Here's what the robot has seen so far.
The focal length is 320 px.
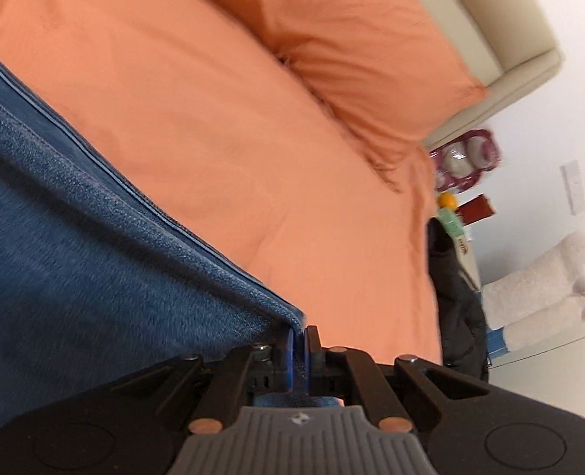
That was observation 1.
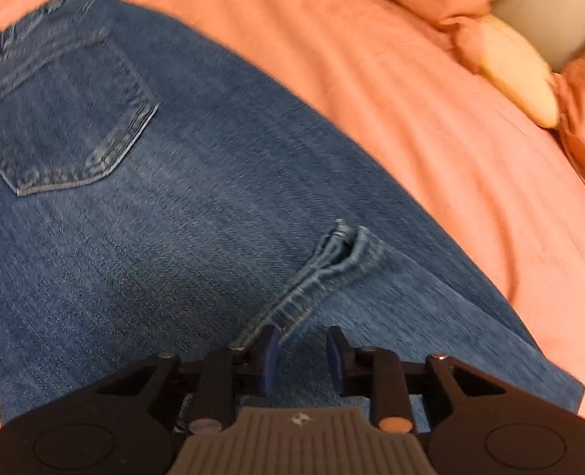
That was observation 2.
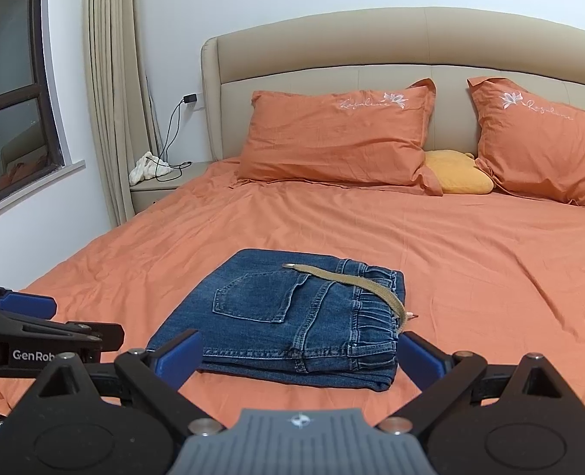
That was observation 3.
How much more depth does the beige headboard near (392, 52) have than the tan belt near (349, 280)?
Roughly 546 mm farther from the camera.

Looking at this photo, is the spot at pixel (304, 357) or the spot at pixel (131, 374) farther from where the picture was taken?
It's the spot at pixel (304, 357).

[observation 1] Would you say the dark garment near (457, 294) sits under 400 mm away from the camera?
No

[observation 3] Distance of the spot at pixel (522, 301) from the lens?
It's about 401 mm away.

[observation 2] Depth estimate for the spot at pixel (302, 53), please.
305 mm or so.

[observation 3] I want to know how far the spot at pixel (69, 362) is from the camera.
It's about 72 mm away.

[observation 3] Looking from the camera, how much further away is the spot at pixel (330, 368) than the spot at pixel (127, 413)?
It's 283 mm farther away.

